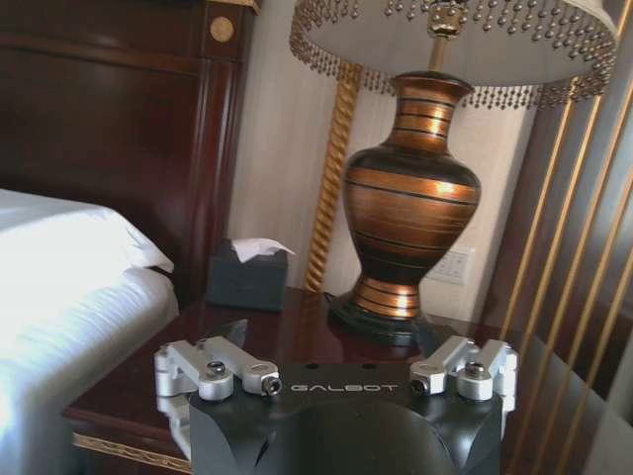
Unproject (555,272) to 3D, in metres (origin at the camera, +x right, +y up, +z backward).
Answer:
(0.519, -0.070, -0.820)

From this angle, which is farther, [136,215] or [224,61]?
[136,215]

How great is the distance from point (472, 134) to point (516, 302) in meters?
0.38

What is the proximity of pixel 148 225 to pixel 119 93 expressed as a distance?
0.29 m

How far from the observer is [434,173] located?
1.763ft

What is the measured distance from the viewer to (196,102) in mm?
807

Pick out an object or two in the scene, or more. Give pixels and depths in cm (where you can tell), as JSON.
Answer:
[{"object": "tissue box", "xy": [247, 278], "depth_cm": 68.1}, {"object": "bedside table", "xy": [298, 340]}, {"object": "lamp", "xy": [411, 219], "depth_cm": 55.3}]

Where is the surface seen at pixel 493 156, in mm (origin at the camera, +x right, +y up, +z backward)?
(386, 176, -821)

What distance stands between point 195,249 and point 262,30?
19.76 inches

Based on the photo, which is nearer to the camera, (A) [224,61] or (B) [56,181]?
(A) [224,61]

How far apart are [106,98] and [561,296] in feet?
3.49

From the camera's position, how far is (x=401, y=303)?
661mm

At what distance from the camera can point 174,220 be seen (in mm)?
880

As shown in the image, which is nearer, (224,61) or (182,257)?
(224,61)

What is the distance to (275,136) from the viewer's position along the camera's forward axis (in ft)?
2.84

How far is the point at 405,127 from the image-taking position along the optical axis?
582mm

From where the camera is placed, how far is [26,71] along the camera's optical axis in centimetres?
82.7

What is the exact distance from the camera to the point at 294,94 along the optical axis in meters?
0.85
